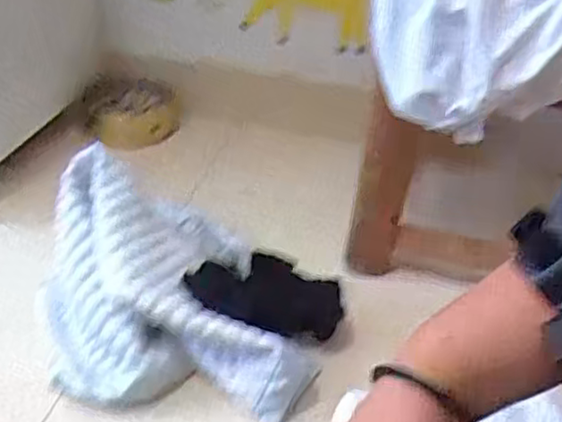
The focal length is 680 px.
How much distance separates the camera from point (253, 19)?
1.062 metres

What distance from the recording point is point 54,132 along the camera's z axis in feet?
3.226

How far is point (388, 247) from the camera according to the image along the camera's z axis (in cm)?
80.0

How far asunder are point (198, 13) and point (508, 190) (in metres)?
0.550

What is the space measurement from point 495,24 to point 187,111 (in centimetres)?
73.7

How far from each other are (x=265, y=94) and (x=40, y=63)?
37.6 cm

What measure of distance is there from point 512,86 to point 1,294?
66.2cm

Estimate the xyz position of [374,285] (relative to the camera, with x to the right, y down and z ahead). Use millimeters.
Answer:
(111, 88, 806)

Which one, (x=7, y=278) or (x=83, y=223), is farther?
(x=7, y=278)

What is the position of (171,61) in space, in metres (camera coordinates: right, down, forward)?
(-0.184, -0.253, 1.148)

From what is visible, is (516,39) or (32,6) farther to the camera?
(32,6)

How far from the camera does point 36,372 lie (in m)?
0.844

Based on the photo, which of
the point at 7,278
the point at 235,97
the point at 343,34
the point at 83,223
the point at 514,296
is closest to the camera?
the point at 514,296

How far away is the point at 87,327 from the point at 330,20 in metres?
0.613

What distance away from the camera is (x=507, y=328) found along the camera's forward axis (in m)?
0.330

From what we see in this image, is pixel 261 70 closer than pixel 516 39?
No

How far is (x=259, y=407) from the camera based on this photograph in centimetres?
62.1

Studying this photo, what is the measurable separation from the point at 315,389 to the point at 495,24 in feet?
1.218

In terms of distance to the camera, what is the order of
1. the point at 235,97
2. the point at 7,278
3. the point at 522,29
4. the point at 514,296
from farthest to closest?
the point at 235,97, the point at 7,278, the point at 522,29, the point at 514,296

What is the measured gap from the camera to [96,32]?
43.81 inches

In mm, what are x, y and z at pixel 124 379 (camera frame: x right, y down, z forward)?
(-143, 154, 624)

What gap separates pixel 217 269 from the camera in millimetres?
697

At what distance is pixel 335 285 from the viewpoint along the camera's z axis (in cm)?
78.6
